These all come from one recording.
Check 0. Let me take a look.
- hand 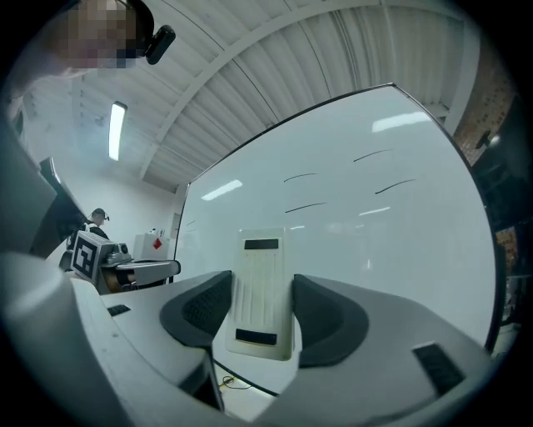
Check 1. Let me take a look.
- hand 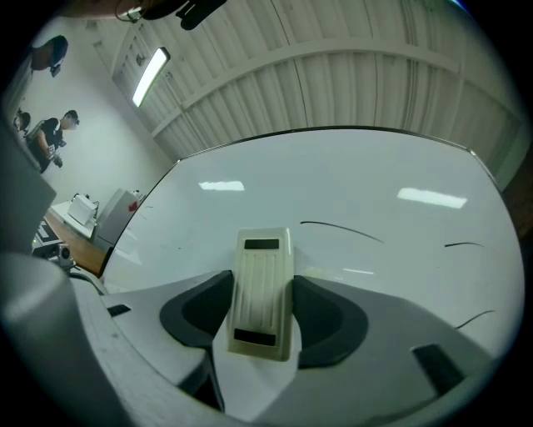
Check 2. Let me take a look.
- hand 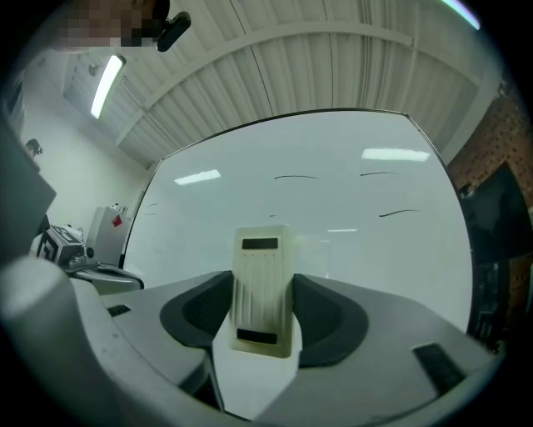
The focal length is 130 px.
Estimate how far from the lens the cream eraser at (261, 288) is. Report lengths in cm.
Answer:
8.5
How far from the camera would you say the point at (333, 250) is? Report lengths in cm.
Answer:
18.2
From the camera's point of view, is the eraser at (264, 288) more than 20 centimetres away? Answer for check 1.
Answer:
No.
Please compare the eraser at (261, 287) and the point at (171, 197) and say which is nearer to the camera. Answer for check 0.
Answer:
eraser at (261, 287)
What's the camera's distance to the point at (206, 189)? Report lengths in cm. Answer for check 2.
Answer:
32.9
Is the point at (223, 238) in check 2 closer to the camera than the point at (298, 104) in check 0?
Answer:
Yes.
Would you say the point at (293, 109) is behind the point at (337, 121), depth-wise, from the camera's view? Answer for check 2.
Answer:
Yes.
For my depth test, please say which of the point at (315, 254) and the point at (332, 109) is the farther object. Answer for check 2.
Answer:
point at (332, 109)
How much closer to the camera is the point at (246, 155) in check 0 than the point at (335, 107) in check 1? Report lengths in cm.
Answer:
43.0
